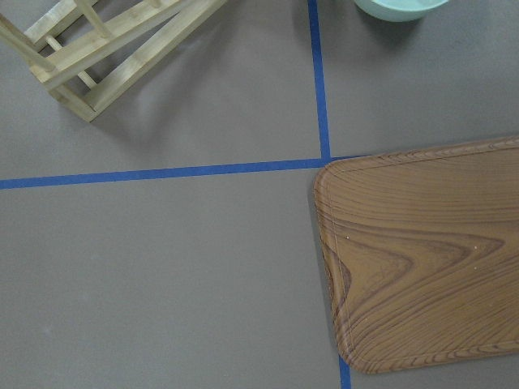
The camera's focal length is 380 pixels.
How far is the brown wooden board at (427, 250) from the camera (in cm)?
38.2
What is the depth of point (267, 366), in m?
0.383
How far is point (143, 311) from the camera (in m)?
0.392
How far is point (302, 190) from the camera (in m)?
0.403
